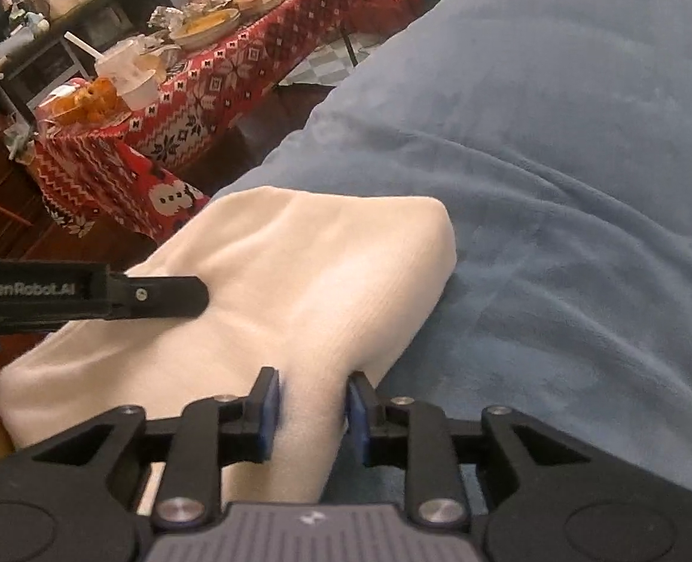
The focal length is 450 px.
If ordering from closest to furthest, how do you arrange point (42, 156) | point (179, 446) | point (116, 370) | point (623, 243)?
1. point (179, 446)
2. point (116, 370)
3. point (623, 243)
4. point (42, 156)

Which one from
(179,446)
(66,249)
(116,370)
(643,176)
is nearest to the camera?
(179,446)

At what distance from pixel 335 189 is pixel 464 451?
231mm

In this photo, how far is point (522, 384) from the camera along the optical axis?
16.4cm

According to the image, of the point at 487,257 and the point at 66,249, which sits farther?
the point at 66,249

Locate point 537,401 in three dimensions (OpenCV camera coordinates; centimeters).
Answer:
(7.5, 4.7, 15.8)

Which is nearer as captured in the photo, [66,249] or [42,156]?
[42,156]

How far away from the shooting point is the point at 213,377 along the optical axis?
0.505 feet

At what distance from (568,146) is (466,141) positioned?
0.240 feet

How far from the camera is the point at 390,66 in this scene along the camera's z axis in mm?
454

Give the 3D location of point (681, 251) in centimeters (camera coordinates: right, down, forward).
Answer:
(19.2, -1.6, 20.0)

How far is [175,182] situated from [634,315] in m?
0.812

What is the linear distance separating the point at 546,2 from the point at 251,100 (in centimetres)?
68.1

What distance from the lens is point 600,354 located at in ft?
0.558

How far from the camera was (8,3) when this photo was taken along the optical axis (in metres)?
1.412

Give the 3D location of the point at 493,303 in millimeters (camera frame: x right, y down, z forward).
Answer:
(67, 10, 194)

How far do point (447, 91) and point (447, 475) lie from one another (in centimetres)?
35.2

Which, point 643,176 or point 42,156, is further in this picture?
point 42,156

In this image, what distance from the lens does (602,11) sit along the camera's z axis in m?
0.393

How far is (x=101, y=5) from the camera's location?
1654mm

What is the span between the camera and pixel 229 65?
852 millimetres

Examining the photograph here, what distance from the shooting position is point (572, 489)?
0.057 meters

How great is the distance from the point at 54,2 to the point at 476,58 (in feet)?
7.076
